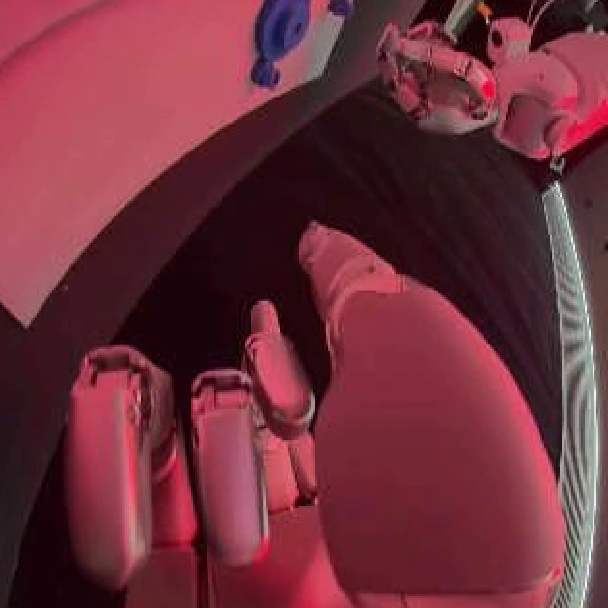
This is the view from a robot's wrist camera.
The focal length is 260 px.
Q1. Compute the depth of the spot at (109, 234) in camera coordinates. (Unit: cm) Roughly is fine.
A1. around 17 centimetres

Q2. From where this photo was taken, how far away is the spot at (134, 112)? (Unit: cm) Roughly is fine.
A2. around 13 centimetres

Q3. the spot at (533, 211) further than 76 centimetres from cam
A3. yes

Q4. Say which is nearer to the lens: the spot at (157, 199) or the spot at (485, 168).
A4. the spot at (157, 199)

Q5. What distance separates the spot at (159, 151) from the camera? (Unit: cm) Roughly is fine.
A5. around 17 centimetres

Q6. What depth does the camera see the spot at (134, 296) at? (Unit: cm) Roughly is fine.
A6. around 24 centimetres

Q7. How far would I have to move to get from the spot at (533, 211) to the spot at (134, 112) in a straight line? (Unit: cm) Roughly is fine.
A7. around 246 centimetres

